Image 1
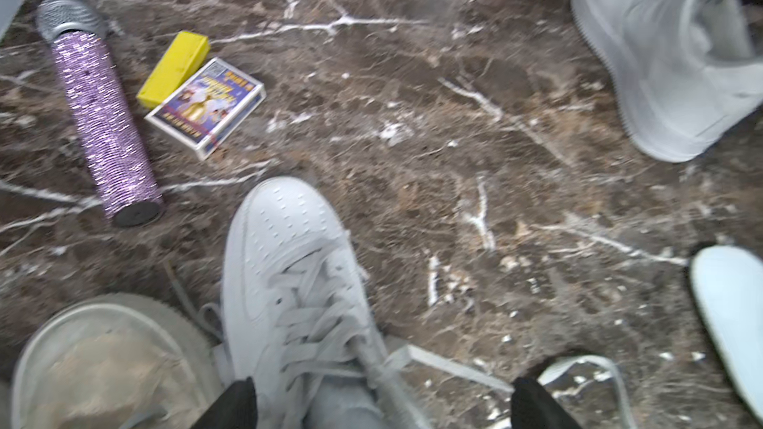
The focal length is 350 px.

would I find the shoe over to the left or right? right
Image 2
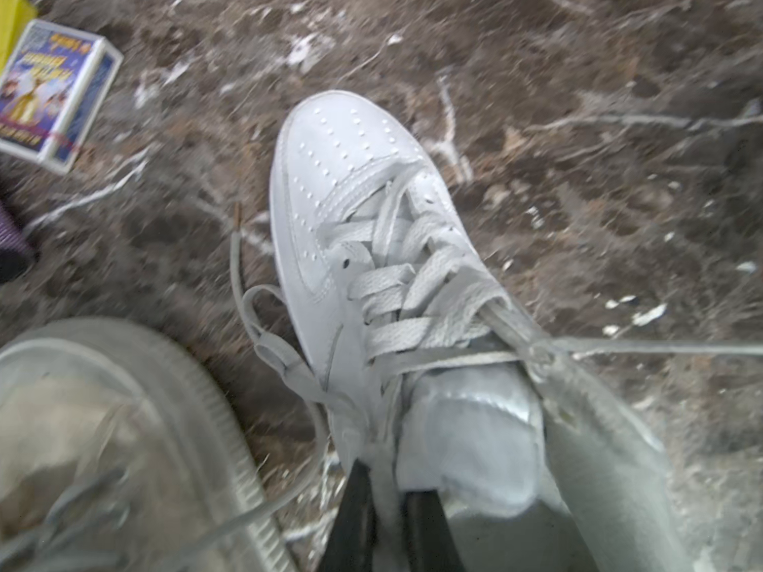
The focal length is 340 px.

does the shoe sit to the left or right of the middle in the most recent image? left
